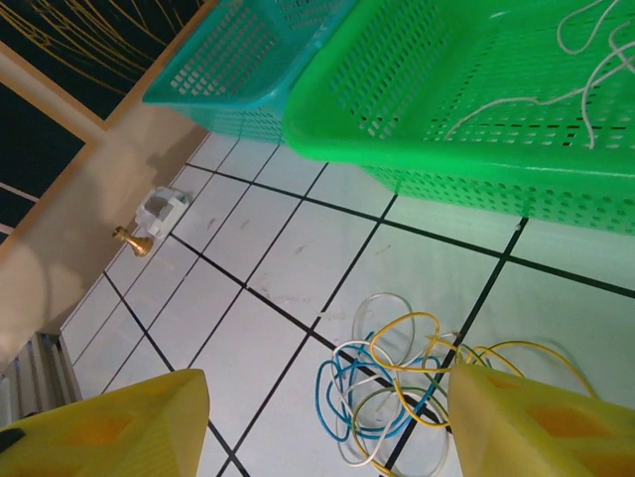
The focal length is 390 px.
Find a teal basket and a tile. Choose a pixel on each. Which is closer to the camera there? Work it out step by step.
Teal basket: pixel (232, 75), depth: about 58.9 cm
Tile: pixel (301, 270), depth: about 32.8 cm
Comparison: 32.8 < 58.9
Closer to the camera: tile
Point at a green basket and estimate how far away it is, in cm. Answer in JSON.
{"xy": [407, 67], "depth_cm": 32.2}
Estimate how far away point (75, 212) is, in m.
0.595
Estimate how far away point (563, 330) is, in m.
0.194
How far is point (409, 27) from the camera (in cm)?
31.7
